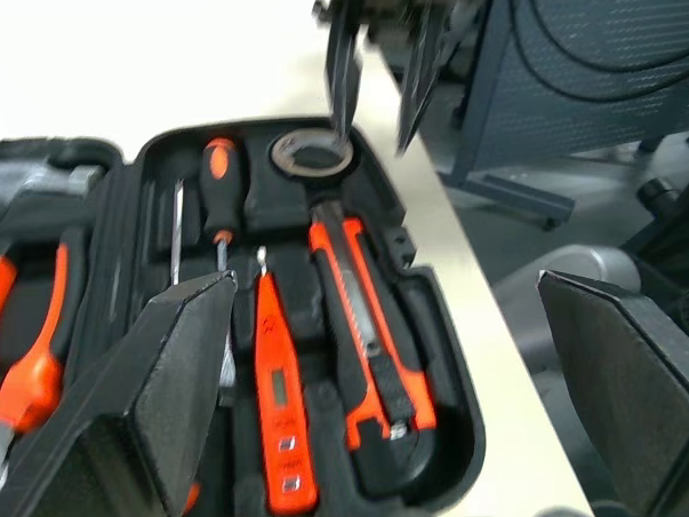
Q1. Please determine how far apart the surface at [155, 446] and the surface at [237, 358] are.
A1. About 14.1 centimetres

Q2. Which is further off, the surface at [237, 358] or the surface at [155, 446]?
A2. The surface at [237, 358]

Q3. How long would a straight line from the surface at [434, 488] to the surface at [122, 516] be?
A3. About 13.0 centimetres

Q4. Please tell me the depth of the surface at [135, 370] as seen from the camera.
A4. About 6.3 centimetres

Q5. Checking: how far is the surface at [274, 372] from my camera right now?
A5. About 18.9 centimetres

